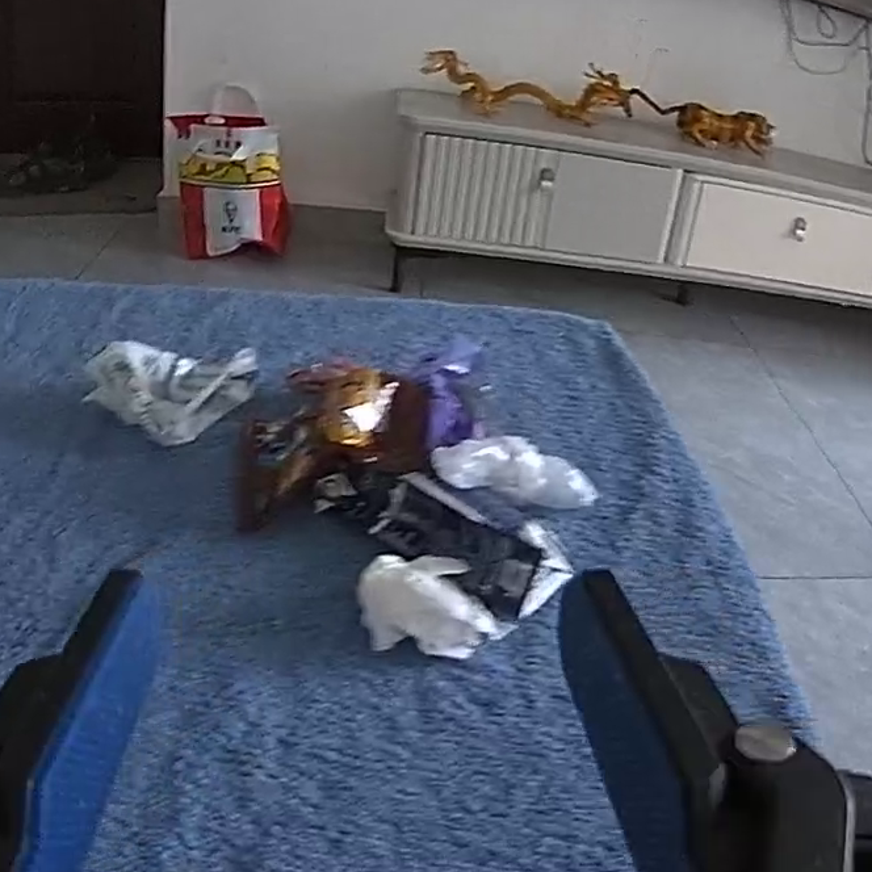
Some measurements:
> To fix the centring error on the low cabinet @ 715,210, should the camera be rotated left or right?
right
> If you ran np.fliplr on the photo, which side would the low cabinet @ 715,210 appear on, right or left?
left
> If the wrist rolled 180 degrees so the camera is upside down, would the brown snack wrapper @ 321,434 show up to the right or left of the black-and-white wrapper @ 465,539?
right
